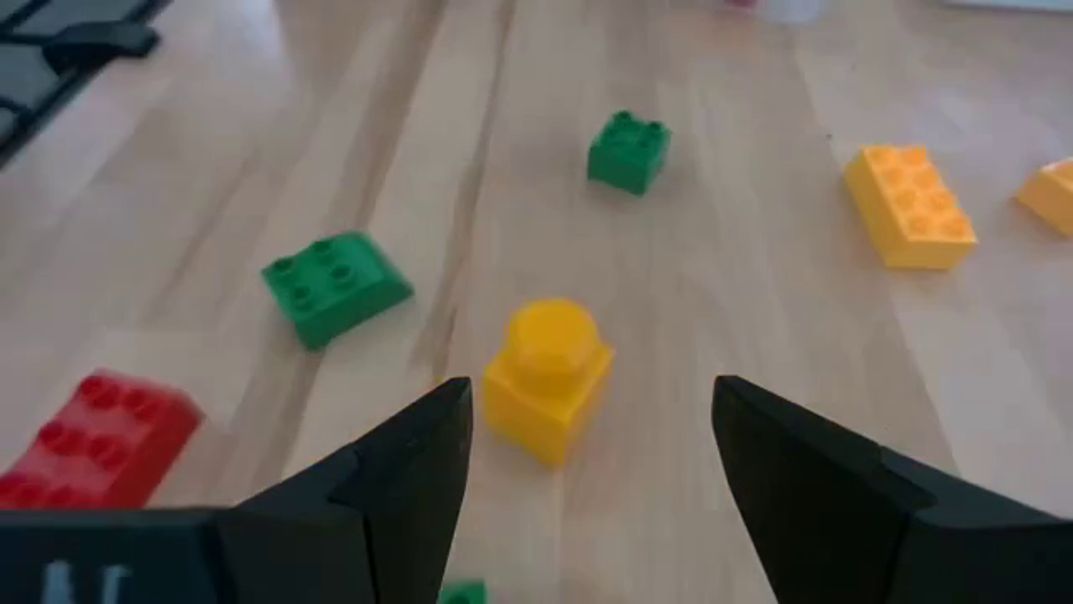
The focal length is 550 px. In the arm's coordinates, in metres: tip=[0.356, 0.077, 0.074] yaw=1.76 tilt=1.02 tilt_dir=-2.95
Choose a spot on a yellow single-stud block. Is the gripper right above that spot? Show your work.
Yellow single-stud block: pixel (549, 368)
Spot straight below the gripper: (574, 511)
Gap right in the picture ≈ -0.008 m
Gap up in the picture ≈ 0.018 m
Picture right, in the arm's axes = (cos(yaw), sin(yaw)) = (cos(1.76), sin(1.76)) = (-0.188, 0.982)
Picture up, in the arm's axes = (-sin(yaw), cos(yaw)) = (-0.982, -0.188)
Move = gap right · picture right + gap up · picture up = -0.008 · (-0.188, 0.982) + 0.018 · (-0.982, -0.188) = (-0.016, -0.011) m
Target = tip + move = (0.356, 0.077) + (-0.016, -0.011) = (0.340, 0.066) m
Distance to move = √((-0.016)² + (-0.011)²) = 0.019 m
Lined up (within 0.02 m)? 0.019 < 0.02, so yes
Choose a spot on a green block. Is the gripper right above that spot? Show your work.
Green block: pixel (337, 282)
Spot straight below the gripper: (574, 511)
Gap right in the picture ≈ -0.080 m
Gap up in the picture ≈ 0.069 m
Picture right, in the arm's axes = (cos(yaw), sin(yaw)) = (cos(1.76), sin(1.76)) = (-0.188, 0.982)
Picture up, in the arm's axes = (-sin(yaw), cos(yaw)) = (-0.982, -0.188)
Move = gap right · picture right + gap up · picture up = -0.080 · (-0.188, 0.982) + 0.069 · (-0.982, -0.188) = (-0.053, -0.092) m
Target = tip + move = (0.356, 0.077) + (-0.053, -0.092) = (0.303, -0.015) m
Distance to move = √((-0.053)² + (-0.092)²) = 0.106 m
Lined up (within 0.02 m)? 0.106 ≥ 0.02, so no
